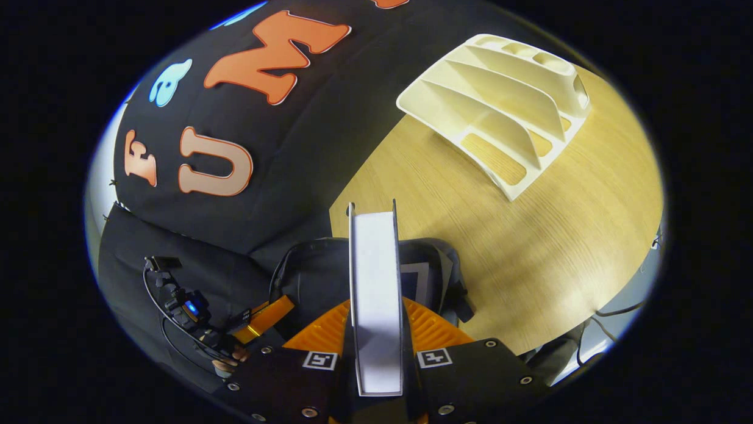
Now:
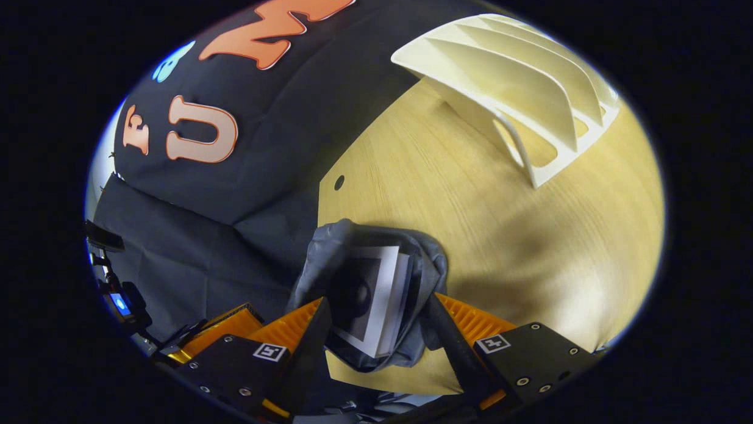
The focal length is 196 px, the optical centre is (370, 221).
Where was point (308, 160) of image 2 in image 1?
[318, 189]
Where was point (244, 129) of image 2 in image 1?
[259, 164]
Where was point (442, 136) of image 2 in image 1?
[438, 166]
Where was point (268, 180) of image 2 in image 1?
[282, 210]
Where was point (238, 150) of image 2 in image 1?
[253, 183]
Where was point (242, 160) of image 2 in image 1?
[257, 192]
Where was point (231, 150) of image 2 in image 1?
[247, 184]
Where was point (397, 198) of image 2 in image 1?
[408, 219]
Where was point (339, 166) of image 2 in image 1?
[348, 194]
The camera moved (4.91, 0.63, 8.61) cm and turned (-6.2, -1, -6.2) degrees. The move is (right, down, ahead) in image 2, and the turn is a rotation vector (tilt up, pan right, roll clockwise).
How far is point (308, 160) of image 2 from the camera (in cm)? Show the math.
Match in image 1: (318, 189)
Lens distortion: too large to triangulate
Depth ≈ 64.1 cm
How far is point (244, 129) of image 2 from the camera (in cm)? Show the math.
Match in image 1: (259, 164)
Lens distortion: too large to triangulate
Depth ≈ 44.6 cm
